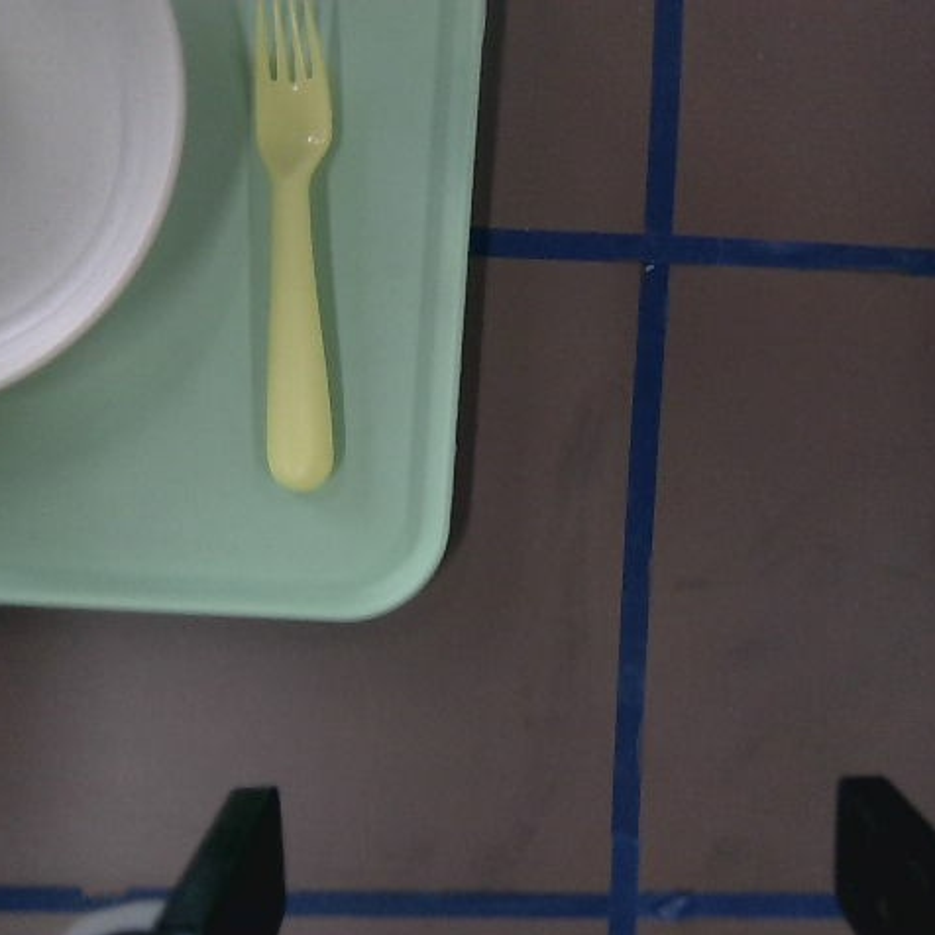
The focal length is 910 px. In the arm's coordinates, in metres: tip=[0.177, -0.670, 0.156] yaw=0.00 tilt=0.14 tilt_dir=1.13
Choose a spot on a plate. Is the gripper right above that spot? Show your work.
Plate: at (55, 118)
Going straight down, the gripper lands at: (493, 642)
Offset right in the image ~ -0.148 m
Offset up in the image ~ 0.186 m
Image right, in the arm's axes = (cos(yaw), sin(yaw)) = (cos(0.00), sin(0.00)) = (1.000, 0.000)
Image up, in the arm's axes = (-sin(yaw), cos(yaw)) = (0.000, 1.000)
Move = offset right * image right + offset up * image up = -0.148 * (1.000, 0.000) + 0.186 * (0.000, 1.000) = (-0.148, 0.186) m
Target = tip + move = (0.177, -0.670) + (-0.148, 0.186) = (0.029, -0.484) m
Distance to move = sqrt((-0.148)**2 + 0.186**2) = 0.238 m
Lined up (within 0.02 m)? 0.238 >= 0.02, so no
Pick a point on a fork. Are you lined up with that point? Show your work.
Fork: at (291, 69)
Going straight down, the gripper lands at: (493, 642)
Offset right in the image ~ -0.069 m
Offset up in the image ~ 0.205 m
Image right, in the arm's axes = (cos(yaw), sin(yaw)) = (cos(0.00), sin(0.00)) = (1.000, 0.000)
Image up, in the arm's axes = (-sin(yaw), cos(yaw)) = (0.000, 1.000)
Move = offset right * image right + offset up * image up = -0.069 * (1.000, 0.000) + 0.205 * (0.000, 1.000) = (-0.069, 0.205) m
Target = tip + move = (0.177, -0.670) + (-0.069, 0.205) = (0.108, -0.465) m
Distance to move = sqrt((-0.069)**2 + 0.205**2) = 0.216 m
Lined up (within 0.02 m)? 0.216 >= 0.02, so no
